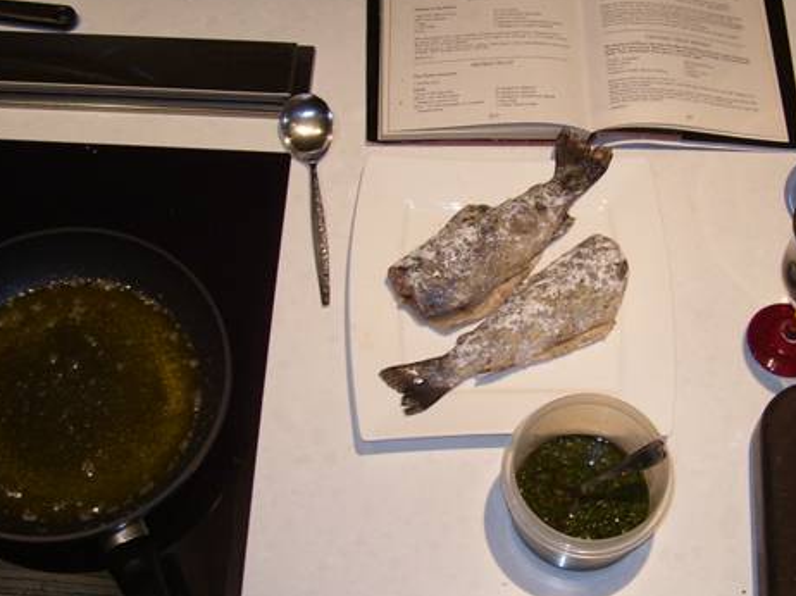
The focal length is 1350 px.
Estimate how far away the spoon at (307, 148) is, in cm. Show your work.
Edges: (321, 98), (321, 305)
Actual span across the view ≈ 19.1 cm
Span in pixels = 305 − 98 = 207 px
Distance = focal length × actual span ÷ span in pixels = 1350 × 19.1 ÷ 207 = 124.6 cm
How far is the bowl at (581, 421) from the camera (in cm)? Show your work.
Edges: (585, 393), (585, 571)
Actual span across the view ≈ 14.5 cm
Span in pixels = 571 − 393 = 178 px
Distance = focal length × actual span ÷ span in pixels = 1350 × 14.5 ÷ 178 = 110.0 cm
